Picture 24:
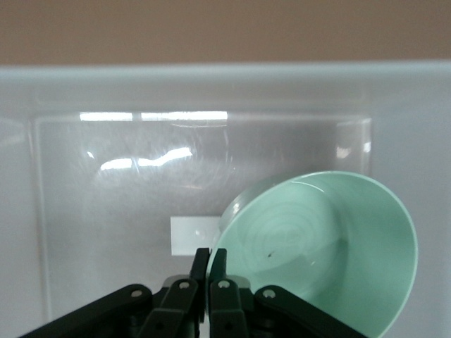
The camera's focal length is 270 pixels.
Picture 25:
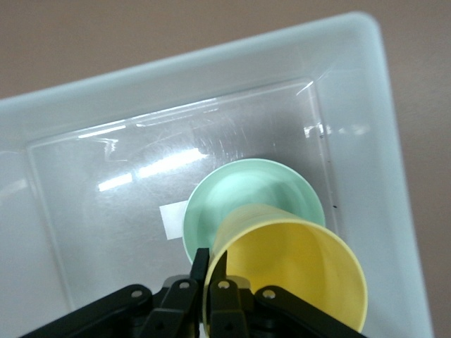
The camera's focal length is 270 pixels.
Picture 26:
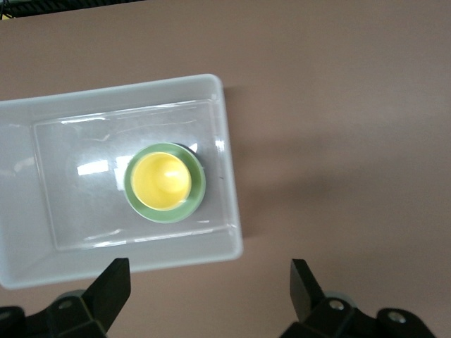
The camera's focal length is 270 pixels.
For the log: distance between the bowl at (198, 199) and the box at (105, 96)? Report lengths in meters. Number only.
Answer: 0.188
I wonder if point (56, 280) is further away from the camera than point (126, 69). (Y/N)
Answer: N.
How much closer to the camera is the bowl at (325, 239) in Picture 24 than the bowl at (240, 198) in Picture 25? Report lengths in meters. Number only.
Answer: 0.064
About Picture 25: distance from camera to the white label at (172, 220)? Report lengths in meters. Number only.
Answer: 0.278
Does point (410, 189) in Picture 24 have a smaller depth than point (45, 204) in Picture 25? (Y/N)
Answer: Y.
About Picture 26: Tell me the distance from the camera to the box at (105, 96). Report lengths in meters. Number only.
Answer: 0.361
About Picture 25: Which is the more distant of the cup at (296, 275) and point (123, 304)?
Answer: cup at (296, 275)
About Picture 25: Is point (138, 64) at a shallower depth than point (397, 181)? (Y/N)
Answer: N.
